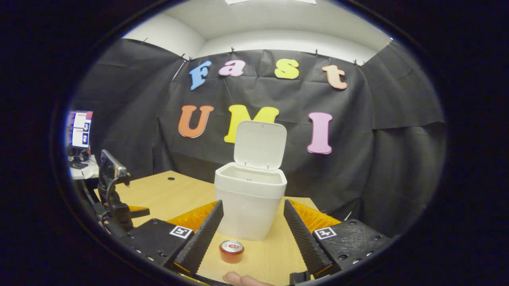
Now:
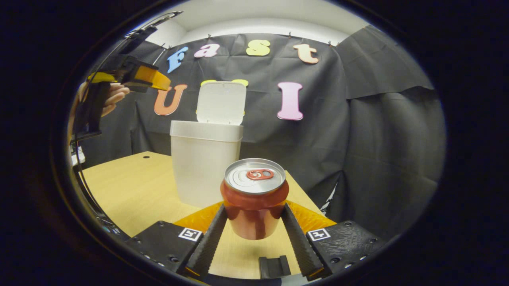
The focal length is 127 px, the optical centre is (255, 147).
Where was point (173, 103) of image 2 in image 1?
[199, 125]
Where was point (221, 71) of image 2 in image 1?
[249, 95]
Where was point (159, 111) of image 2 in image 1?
[184, 132]
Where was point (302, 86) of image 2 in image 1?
[332, 117]
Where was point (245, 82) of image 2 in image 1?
[276, 111]
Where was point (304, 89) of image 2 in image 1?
[333, 120]
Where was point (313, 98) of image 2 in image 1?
[341, 130]
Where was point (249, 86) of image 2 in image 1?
[280, 115]
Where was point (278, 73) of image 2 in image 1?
[308, 100]
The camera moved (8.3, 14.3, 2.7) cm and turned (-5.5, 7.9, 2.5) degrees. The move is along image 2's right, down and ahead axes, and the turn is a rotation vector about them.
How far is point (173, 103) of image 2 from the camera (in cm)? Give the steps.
Same point in image 1: (199, 125)
Lens distortion: too large to triangulate
Depth by eye ≈ 78.2 cm
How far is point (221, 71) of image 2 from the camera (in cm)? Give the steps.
Same point in image 1: (249, 95)
Lens distortion: too large to triangulate
Depth by eye ≈ 77.0 cm
